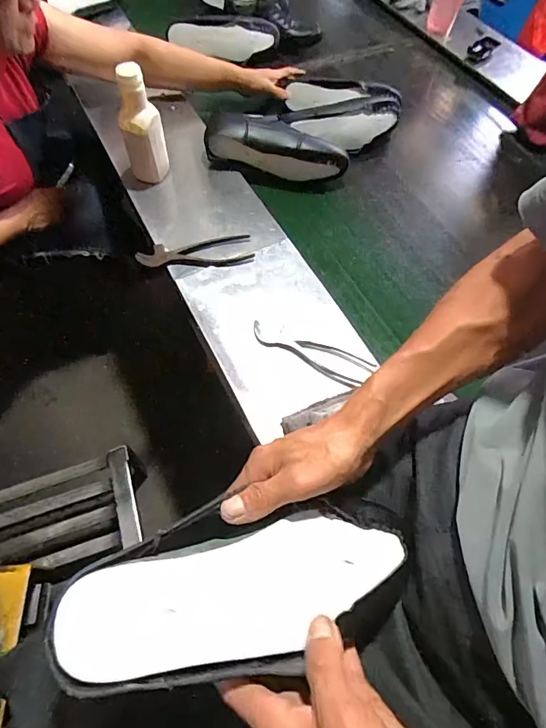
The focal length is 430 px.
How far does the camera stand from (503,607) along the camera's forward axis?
1.015 feet

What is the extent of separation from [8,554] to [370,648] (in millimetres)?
867

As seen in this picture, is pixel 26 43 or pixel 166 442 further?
pixel 166 442

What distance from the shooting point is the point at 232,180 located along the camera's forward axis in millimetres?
855

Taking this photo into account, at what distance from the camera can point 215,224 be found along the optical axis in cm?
75.1

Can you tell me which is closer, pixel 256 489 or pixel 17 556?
pixel 256 489

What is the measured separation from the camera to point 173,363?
129.3 centimetres

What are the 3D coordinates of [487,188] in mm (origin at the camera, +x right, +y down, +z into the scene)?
(481, -396, 940)

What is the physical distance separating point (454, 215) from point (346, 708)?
879 millimetres

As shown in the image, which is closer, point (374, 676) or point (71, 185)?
point (374, 676)

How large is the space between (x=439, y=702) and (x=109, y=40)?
1124 millimetres

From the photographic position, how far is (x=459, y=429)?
0.404 metres

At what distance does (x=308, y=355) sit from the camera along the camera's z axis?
68.5 cm

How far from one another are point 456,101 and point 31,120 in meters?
1.073

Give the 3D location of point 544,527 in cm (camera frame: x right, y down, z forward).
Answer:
(17.8, 10.6, 29.7)

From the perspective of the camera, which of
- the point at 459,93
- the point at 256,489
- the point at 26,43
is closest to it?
the point at 256,489

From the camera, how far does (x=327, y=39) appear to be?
1161 mm

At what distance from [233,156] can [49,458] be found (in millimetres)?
1140

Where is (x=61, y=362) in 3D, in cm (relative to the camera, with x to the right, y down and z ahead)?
(-66.2, -0.9, 135.6)

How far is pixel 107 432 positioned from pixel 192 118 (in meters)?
1.016

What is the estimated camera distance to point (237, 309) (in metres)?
0.700

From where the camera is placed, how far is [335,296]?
0.774m

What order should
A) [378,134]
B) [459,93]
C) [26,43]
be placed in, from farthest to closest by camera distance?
[459,93], [378,134], [26,43]
